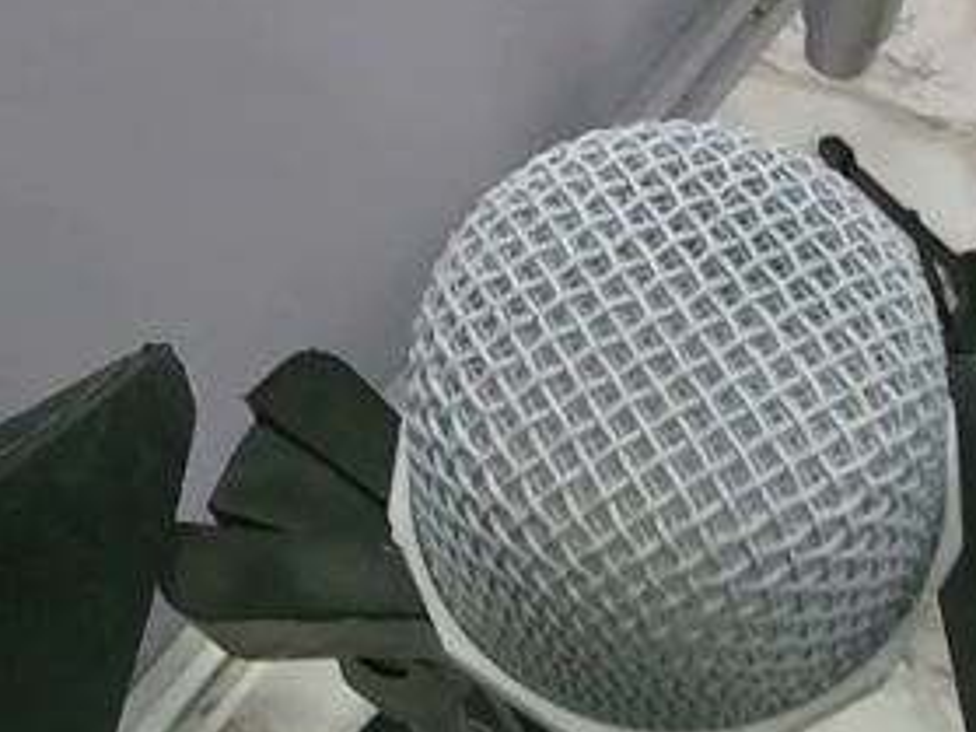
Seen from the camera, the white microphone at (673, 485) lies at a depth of 4 inches.
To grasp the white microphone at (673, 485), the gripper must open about 2 inches.
